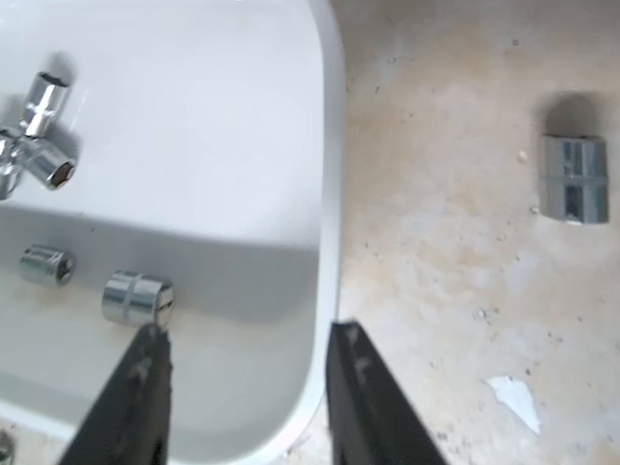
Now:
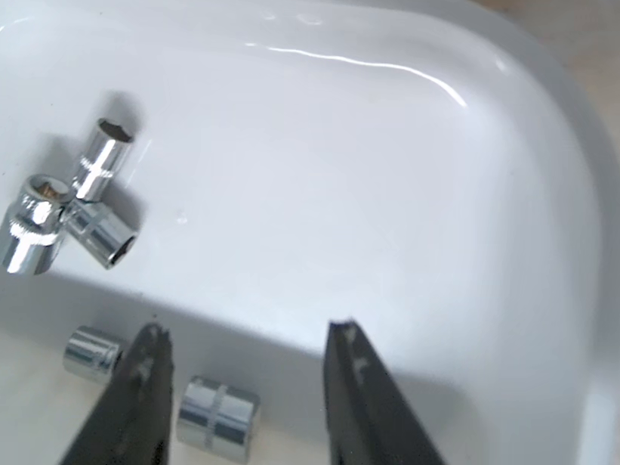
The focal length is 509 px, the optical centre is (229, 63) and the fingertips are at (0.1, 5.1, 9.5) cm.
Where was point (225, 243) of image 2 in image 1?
[142, 160]
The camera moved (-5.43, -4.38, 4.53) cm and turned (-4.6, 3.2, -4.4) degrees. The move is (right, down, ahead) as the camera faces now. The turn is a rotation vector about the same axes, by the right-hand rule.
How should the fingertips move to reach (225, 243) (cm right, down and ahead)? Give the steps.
Match in image 1: (142, 160)
Lens distortion: small
Without the rotation = (142, 160) rotated by (4.6, -3.2, 4.4) degrees = (108, 111)
Parallax in y = 111 - 243 = -132 px
Pixels from centre = 111 - 63 = 48 px
Depth = (focal length * move down - pixels from centre * move ahead) / parallax = (509 * (-4.38) - 48 * 4.53) / (-132) = (-2229.42 - 217.44) / (-132) = -2446.86 / (-132) = 18.5 cm
Right of the camera ~ -0.1 cm
Down from the camera ~ 6.1 cm
From the fingertips = (right, down, depth) - fingertips = (-0.1, 6.1, 18.5) - (0.1, 5.1, 9.5) = (-0.2, 1.0, 9.0) cm
Between the fingers? no
